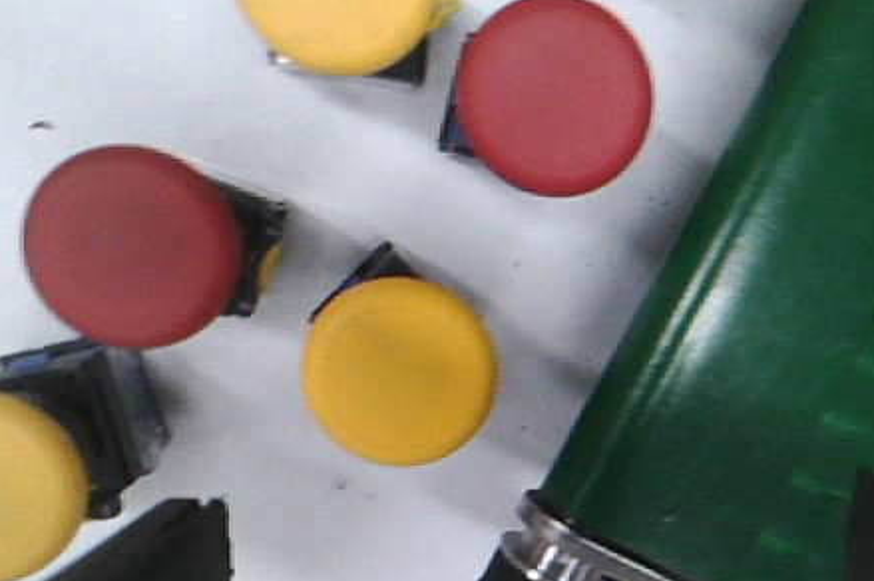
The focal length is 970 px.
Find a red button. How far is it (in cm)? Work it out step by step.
Position in the image: (132, 237)
Edges: (133, 148), (133, 347)
Span in the image = 347 - 148 = 199 px
True span ≈ 3.7 cm
Distance from the camera = focal length · true span / span in the image = 970 · 3.7 / 199 = 18.0 cm
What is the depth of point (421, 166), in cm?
25.7
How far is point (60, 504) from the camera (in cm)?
18.6
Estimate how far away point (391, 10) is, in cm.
18.0
